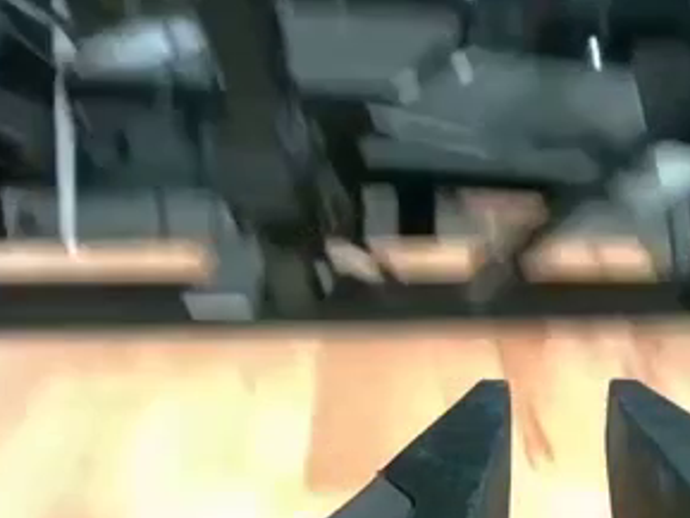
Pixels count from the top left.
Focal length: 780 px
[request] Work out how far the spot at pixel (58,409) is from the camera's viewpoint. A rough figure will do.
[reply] 567 mm.
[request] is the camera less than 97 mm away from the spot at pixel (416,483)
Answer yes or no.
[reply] Yes.
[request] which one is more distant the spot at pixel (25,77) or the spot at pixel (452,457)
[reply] The spot at pixel (25,77).
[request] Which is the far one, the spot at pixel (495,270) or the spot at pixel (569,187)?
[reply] The spot at pixel (569,187).
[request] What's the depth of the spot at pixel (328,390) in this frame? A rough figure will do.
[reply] 574 mm.
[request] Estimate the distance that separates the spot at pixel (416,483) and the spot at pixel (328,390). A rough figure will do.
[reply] 508 mm.
